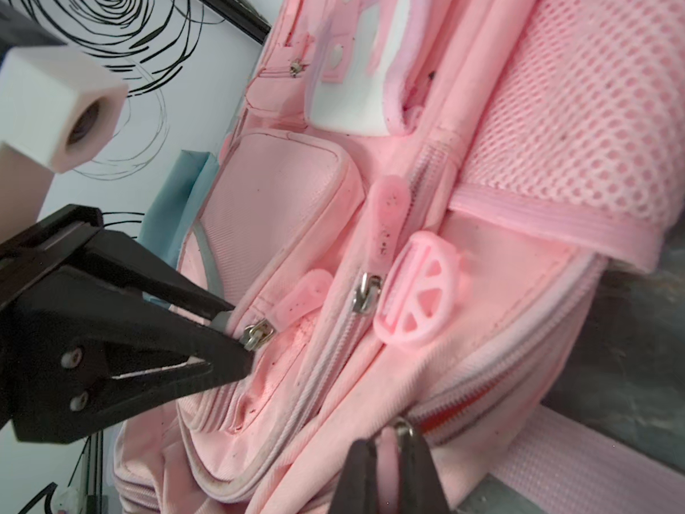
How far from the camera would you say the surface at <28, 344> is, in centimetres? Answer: 15.0 cm.
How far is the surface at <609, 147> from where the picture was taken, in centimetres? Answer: 7.5 cm.
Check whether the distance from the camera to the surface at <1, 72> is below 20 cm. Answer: Yes.
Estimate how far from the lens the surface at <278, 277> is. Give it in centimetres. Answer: 16.7 cm.
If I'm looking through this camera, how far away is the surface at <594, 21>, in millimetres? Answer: 81 mm.
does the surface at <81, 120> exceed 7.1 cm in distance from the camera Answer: Yes.
